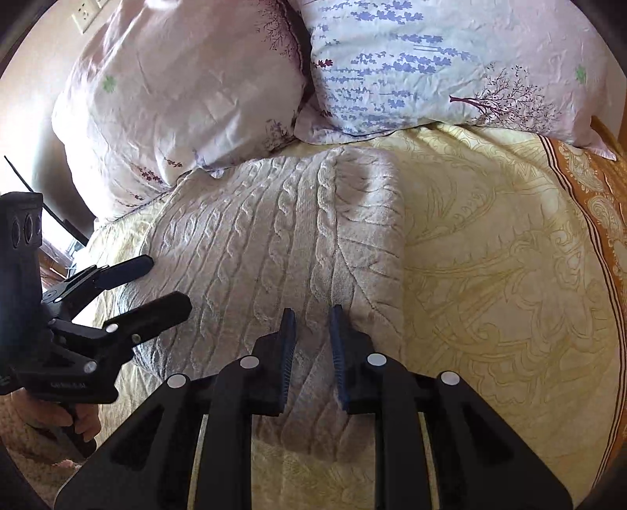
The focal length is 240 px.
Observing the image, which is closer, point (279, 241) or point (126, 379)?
point (279, 241)

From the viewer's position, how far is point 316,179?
0.159 meters

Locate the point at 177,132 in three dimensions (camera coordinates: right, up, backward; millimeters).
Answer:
(-158, 142, -222)

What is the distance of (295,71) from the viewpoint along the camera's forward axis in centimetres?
20.8

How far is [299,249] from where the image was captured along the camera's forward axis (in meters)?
0.134

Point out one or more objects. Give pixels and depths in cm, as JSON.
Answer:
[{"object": "yellow patterned bedspread", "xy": [490, 255], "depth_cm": 13.8}]

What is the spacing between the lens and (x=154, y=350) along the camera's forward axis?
125mm

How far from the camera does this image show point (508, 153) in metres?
0.167

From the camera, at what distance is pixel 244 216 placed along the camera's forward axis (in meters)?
0.160

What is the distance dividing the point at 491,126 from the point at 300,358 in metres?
0.289

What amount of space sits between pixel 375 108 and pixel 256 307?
218 millimetres

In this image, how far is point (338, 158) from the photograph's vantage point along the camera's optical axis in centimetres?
16.7

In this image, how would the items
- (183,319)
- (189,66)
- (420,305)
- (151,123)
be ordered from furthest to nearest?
1. (151,123)
2. (189,66)
3. (420,305)
4. (183,319)

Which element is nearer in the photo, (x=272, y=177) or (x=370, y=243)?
(x=370, y=243)

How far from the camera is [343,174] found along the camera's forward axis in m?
0.156

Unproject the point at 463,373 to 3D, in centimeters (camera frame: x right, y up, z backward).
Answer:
(8.7, -6.9, -10.9)

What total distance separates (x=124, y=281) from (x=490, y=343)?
27.2cm

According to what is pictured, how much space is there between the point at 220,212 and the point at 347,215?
9.7 centimetres
